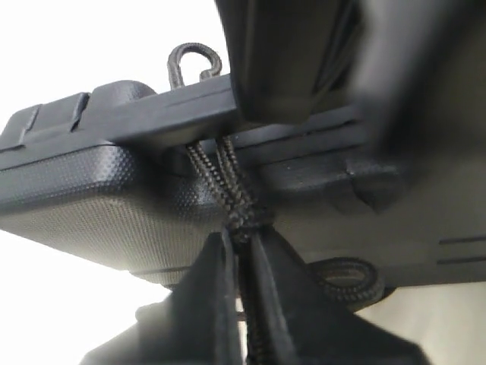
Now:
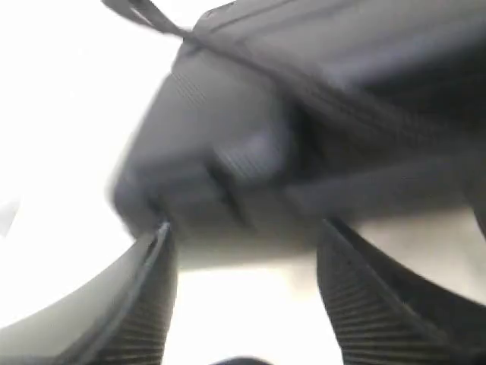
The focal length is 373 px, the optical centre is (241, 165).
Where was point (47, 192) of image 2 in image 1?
[25, 315]
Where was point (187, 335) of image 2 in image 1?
out of view
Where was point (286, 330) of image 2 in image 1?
out of view
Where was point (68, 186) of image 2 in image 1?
[45, 314]
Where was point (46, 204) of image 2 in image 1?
[21, 328]
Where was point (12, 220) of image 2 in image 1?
out of view
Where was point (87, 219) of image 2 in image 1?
[52, 355]
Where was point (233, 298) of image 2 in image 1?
out of view
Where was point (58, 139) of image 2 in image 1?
[50, 261]
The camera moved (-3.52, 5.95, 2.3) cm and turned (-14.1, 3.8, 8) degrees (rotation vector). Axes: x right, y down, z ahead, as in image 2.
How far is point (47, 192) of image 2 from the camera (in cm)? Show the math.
Same point in image 1: (25, 315)
Lens distortion: small
Without the rotation = (25, 315) rotated by (14.1, -3.8, -8) degrees = (25, 248)
Disparity in y = 248 − 192 = 56 px
Pixels from centre = 248 − 165 = 83 px
Depth = (focal length × move down − pixels from centre × move ahead) / disparity = (373 × 5.95 − 83 × 2.3) / 56 = (2219.35 − 190.9) / 56 = 2028.45 / 56 = 36.2 cm
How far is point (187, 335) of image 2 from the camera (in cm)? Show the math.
Same point in image 1: out of view, so can't triangulate
Estimated depth ≈ 27.3 cm
